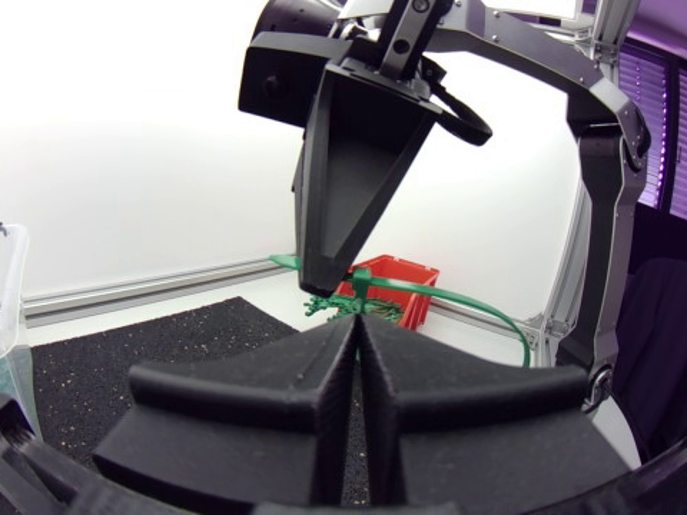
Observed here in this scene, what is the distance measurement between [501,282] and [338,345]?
2.509ft

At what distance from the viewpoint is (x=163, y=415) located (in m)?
0.04

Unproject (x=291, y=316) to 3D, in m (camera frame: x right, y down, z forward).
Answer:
(-0.107, 0.122, 0.652)

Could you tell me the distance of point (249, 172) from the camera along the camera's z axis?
73.9 cm

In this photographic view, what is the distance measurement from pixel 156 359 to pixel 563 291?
2.637 feet

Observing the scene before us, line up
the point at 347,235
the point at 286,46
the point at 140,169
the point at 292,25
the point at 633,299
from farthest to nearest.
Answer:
the point at 633,299 → the point at 140,169 → the point at 292,25 → the point at 286,46 → the point at 347,235

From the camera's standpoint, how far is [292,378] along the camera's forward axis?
4.8cm

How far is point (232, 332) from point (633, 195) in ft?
1.96

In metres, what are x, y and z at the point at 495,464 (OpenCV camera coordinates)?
(0.017, 0.024, 0.029)

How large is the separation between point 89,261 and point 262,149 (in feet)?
1.57

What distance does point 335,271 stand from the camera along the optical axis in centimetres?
9.7

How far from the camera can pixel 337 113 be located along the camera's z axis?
0.12 m

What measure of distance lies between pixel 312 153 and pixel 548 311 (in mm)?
746

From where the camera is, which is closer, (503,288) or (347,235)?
(347,235)

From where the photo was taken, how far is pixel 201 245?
2.247 ft

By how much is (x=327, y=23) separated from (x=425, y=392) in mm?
215

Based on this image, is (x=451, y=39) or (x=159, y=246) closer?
(x=451, y=39)

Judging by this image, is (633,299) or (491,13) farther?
(633,299)

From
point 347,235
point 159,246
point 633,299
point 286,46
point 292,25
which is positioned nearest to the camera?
point 347,235

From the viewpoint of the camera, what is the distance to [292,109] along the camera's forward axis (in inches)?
6.39

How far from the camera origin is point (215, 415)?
0.04 m

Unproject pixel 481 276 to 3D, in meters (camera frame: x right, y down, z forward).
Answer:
(0.342, 0.052, 0.755)

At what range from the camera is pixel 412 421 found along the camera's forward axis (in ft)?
0.12
